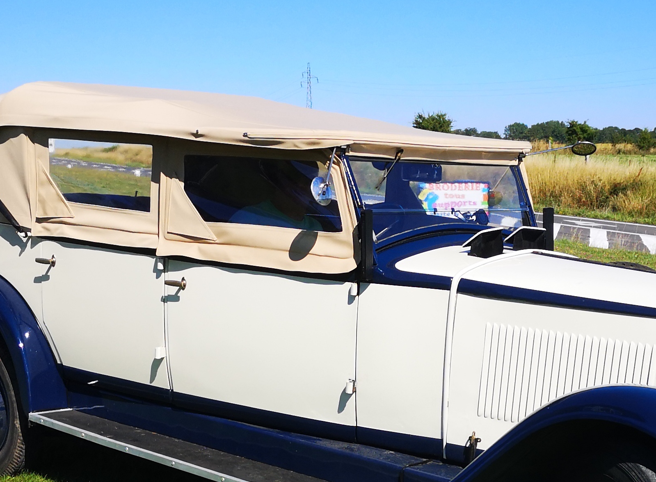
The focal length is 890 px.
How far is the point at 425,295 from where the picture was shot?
155 inches

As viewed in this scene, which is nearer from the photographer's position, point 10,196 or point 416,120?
point 10,196

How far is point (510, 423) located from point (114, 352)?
91.7 inches

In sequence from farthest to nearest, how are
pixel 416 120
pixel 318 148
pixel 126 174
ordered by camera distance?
pixel 416 120 > pixel 126 174 > pixel 318 148

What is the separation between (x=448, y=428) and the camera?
3940mm

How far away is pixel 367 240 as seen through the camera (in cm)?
401

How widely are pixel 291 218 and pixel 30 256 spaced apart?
1903 mm

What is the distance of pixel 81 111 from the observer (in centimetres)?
501

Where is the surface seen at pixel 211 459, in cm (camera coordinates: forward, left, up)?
(438, 57, -107)

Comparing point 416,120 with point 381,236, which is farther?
point 416,120

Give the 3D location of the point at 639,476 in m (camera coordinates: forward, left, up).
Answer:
(3.10, -1.13, -0.85)

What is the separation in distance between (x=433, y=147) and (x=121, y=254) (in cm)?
180

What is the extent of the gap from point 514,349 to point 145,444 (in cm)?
199

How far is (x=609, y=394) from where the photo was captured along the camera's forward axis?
318 cm

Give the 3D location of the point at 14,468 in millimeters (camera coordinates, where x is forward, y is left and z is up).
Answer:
(5367, 1837, -1346)

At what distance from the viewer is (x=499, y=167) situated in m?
4.97

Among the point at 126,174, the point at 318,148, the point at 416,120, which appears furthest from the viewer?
the point at 416,120

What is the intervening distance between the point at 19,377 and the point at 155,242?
1.19 metres

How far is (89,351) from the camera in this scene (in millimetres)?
5141

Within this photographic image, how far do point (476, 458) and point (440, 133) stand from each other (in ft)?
6.43

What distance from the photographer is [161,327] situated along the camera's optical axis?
15.8 ft

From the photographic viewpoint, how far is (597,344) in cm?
360

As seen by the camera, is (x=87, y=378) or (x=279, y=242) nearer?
(x=279, y=242)
